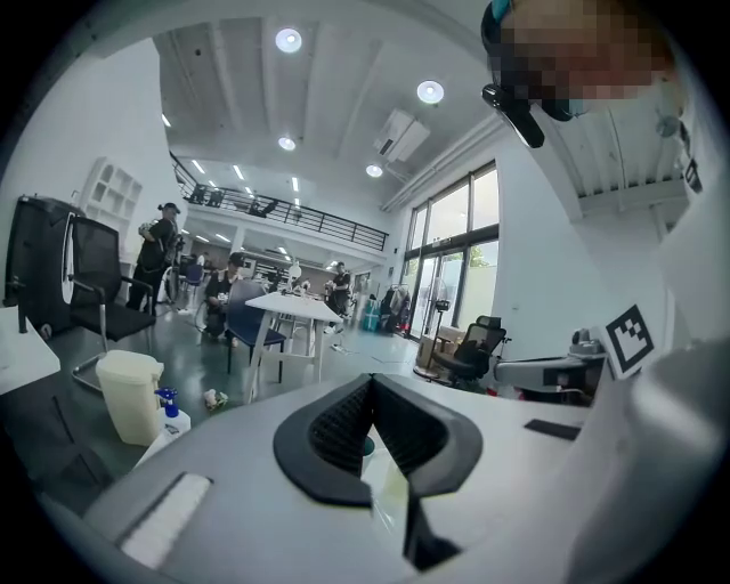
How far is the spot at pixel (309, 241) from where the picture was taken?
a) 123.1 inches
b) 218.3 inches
b
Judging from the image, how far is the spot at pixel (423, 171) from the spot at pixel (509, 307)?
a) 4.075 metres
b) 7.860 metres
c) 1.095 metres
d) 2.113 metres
a
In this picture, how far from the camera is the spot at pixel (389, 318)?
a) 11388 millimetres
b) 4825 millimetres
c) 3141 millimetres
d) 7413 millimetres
b
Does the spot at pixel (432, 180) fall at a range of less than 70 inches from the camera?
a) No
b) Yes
a
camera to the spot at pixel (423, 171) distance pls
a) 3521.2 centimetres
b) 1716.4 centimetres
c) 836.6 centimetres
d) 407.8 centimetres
d
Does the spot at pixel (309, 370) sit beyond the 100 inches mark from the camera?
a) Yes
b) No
b
